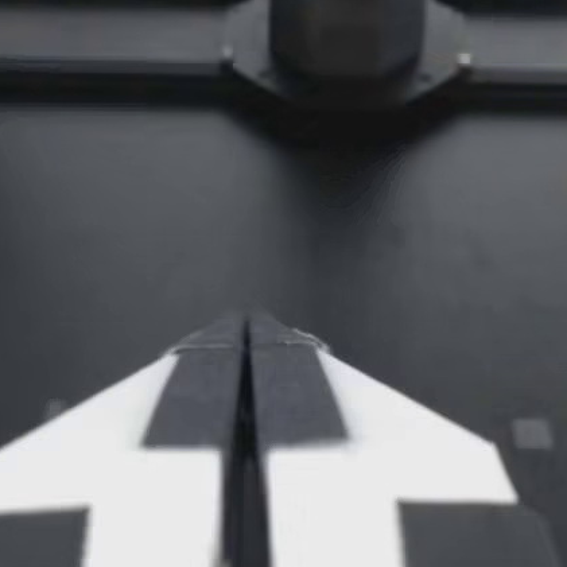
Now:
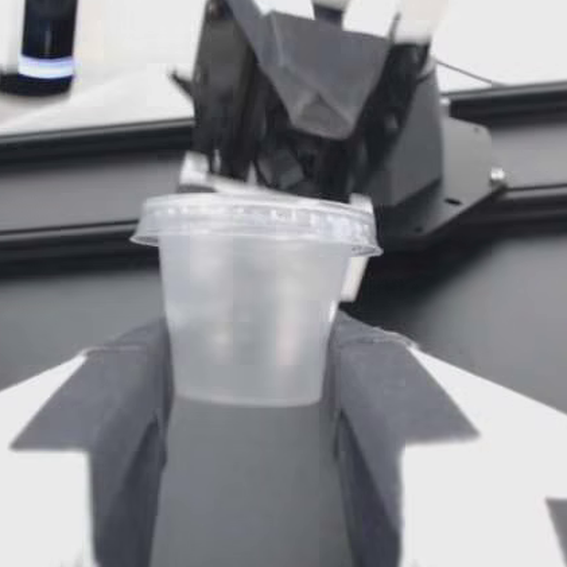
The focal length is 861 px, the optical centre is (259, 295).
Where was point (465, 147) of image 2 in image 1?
[442, 28]
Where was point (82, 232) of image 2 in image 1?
[121, 69]
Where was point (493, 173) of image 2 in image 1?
[461, 58]
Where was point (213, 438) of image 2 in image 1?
[227, 246]
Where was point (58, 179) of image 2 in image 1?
[93, 15]
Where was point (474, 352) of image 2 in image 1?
[426, 201]
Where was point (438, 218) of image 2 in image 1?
[410, 92]
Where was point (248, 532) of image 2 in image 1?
[251, 313]
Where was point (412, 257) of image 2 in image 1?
[388, 121]
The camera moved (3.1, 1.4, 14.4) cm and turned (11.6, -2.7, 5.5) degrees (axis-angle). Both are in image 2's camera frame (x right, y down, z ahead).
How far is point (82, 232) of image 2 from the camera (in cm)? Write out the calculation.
In image 1: (121, 69)
Lens distortion: small
Corrected for the turn = (121, 69) rotated by (-11.6, 2.7, -5.5) degrees = (154, 261)
Disparity in x = 154 - 82 = 72 px
Pixels from centre = 154 - 259 = -105 px
Depth = (focal length × move right - pixels from centre × move ahead) / disparity = (861 × 3.1 - (-105) × 14.4) / 72 = (2669.1 - (-1512)) / 72 = 4181.1 / 72 = 58.1 cm
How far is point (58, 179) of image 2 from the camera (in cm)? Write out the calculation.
In image 1: (93, 15)
Lens distortion: small
Corrected for the turn = (93, 15) rotated by (-11.6, 2.7, -5.5) degrees = (124, 214)
Disparity in x = 124 - 58 = 66 px
Pixels from centre = 124 - 259 = -135 px
Depth = (focal length × move right - pixels from centre × move ahead) / disparity = (861 × 3.1 - (-135) × 14.4) / 66 = (2669.1 - (-1944)) / 66 = 4613.1 / 66 = 69.9 cm
